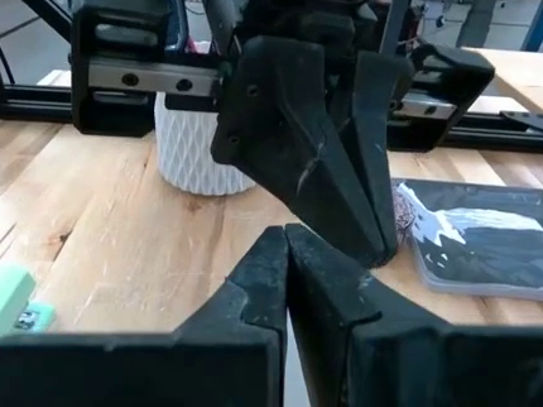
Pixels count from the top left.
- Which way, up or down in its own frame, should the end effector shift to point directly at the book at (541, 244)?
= down
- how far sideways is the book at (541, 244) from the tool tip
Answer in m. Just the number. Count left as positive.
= -0.244
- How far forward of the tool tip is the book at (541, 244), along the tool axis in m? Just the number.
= 0.212
